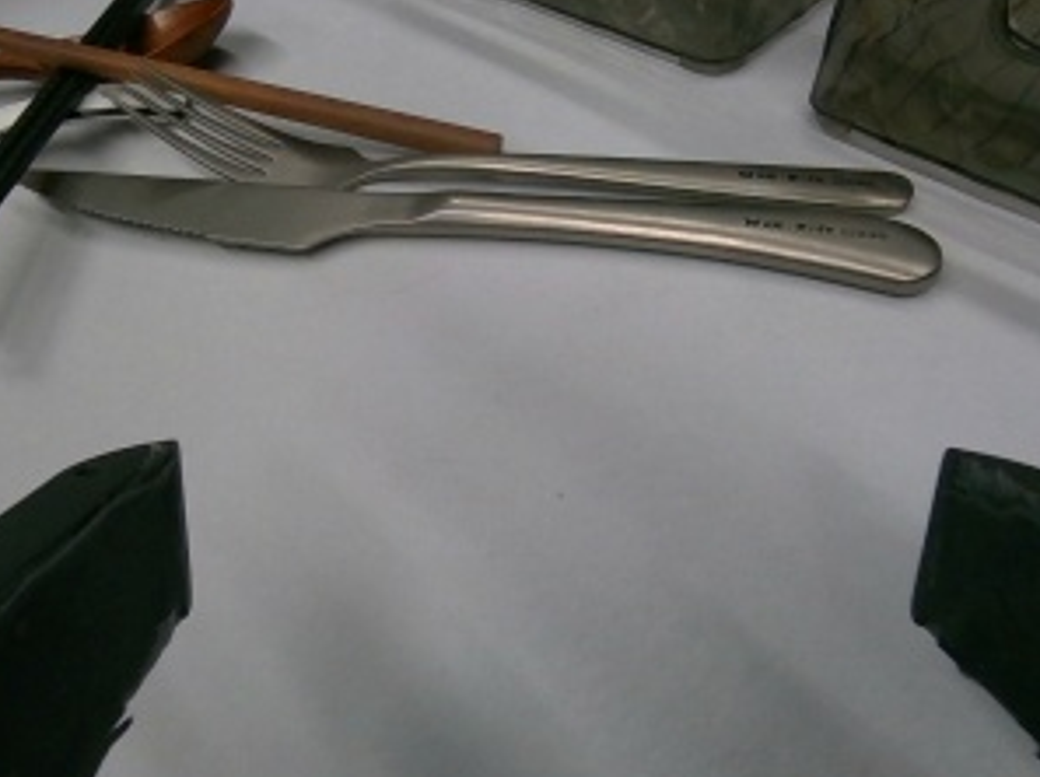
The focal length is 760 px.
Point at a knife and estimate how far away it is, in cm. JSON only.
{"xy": [842, 246], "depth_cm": 15.6}
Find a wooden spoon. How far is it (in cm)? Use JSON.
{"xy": [180, 29], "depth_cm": 22.5}
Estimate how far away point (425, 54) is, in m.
0.230
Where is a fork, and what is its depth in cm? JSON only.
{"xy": [232, 145], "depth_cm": 20.7}
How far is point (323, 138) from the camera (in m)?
0.212
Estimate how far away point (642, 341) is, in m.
0.153
